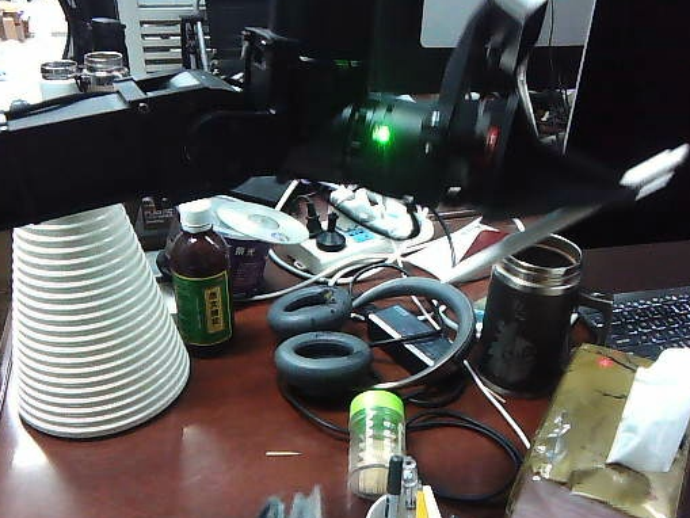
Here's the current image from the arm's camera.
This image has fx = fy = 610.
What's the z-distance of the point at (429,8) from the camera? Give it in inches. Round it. 41
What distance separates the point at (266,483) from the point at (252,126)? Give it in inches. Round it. 13
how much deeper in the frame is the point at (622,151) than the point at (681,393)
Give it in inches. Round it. 6
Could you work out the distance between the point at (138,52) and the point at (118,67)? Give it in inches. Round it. 74
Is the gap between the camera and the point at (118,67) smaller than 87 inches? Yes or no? Yes.
